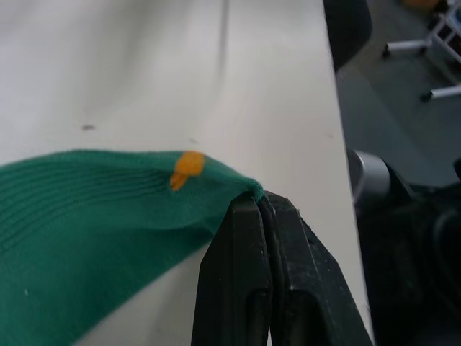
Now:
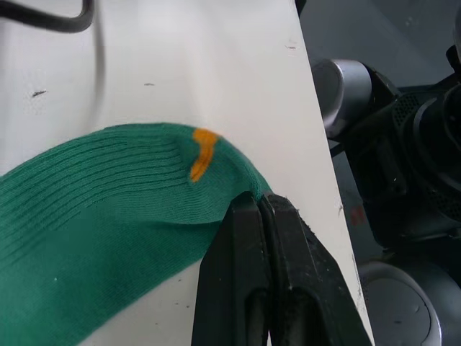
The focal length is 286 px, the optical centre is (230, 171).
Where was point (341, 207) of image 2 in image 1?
[363, 300]
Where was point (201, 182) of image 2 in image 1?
hidden
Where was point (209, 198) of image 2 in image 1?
hidden
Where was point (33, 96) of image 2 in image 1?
[86, 126]
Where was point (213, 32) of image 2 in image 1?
[260, 104]
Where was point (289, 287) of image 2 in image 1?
on the gripper
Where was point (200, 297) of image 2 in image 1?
on the gripper
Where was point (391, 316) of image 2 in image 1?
out of view
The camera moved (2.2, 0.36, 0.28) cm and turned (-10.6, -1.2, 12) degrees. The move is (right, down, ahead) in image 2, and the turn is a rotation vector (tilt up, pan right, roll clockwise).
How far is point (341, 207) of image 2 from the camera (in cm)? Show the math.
Same point in image 1: (363, 300)
Lens distortion: small
Without the rotation = (363, 300) rotated by (10.6, 1.2, -12) degrees = (381, 213)
Shift in x = 381 - 341 = 40 px
Pixels from centre = 381 - 230 = 151 px
Depth = (focal length * move right - pixels from centre * move ahead) / shift = (286 * 2.2 - 151 * 0.28) / 40 = (629.2 - 42.28) / 40 = 586.92 / 40 = 14.7 cm
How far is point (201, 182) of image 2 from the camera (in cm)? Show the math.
Same point in image 1: hidden, so can't triangulate
Depth by eye: about 11.9 cm
